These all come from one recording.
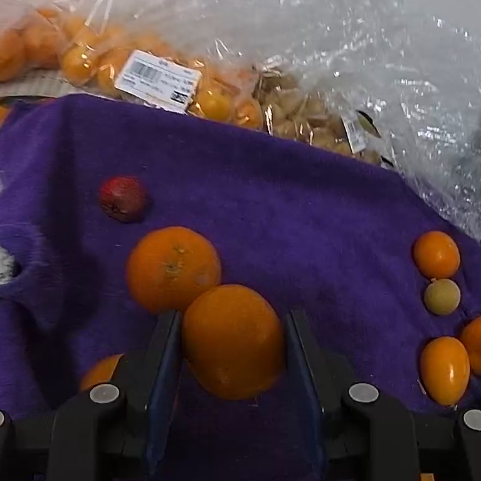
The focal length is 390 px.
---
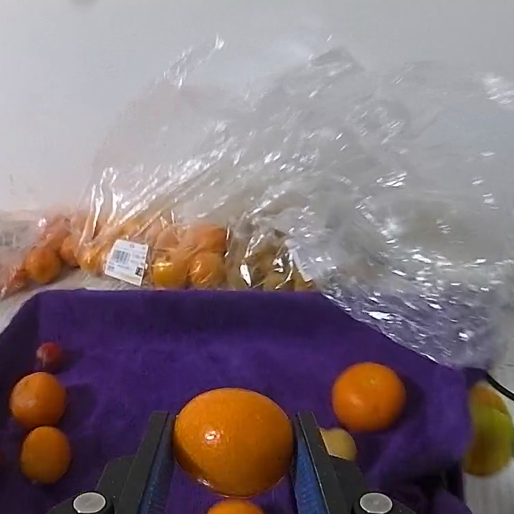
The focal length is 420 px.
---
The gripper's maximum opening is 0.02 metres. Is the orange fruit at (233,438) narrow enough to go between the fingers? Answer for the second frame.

no

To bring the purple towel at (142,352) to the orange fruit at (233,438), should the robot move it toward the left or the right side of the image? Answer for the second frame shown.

right

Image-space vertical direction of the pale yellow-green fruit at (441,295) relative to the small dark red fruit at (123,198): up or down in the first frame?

down

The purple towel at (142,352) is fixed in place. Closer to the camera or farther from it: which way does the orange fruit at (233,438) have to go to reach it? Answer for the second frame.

farther

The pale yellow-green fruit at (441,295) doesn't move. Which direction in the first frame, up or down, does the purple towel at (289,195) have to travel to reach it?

down

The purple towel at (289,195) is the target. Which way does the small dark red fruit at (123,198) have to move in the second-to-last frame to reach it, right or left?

right

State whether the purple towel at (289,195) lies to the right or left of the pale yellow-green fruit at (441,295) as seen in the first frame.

left

